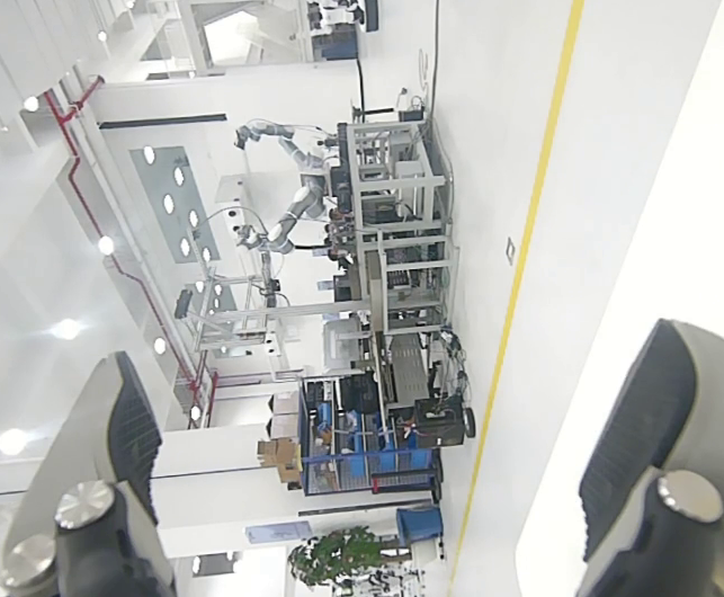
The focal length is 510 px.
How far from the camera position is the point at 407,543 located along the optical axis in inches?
228.54

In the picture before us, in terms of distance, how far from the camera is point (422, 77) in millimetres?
4721

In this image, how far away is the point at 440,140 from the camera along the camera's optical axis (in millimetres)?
4407

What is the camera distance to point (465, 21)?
3.327 meters

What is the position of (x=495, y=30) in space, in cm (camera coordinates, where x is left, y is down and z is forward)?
(-74.4, -146.5, 280.0)

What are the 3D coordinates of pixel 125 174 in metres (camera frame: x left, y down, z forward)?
(2.928, -1.529, 6.377)

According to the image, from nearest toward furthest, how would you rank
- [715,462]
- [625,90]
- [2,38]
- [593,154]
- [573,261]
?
[715,462]
[625,90]
[593,154]
[573,261]
[2,38]

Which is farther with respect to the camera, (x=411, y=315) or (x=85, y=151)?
(x=85, y=151)

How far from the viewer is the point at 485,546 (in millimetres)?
3864

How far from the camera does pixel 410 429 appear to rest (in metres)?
4.482

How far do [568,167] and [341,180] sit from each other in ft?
8.514

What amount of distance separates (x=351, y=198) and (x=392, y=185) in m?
0.400

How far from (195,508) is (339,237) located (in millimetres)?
3744

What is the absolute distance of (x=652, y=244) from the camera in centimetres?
37.1

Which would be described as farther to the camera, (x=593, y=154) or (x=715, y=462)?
(x=593, y=154)

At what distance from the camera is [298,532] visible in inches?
228.73

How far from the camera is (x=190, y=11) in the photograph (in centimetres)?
587.5

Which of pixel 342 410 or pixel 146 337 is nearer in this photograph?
pixel 342 410

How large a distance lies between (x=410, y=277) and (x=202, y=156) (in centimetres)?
329.5

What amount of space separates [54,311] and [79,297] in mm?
371

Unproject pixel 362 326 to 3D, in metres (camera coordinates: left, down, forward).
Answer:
(-0.012, 0.289, 5.017)

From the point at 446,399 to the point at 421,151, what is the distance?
7.137ft

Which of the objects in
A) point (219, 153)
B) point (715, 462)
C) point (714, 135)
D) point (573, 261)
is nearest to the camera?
point (715, 462)
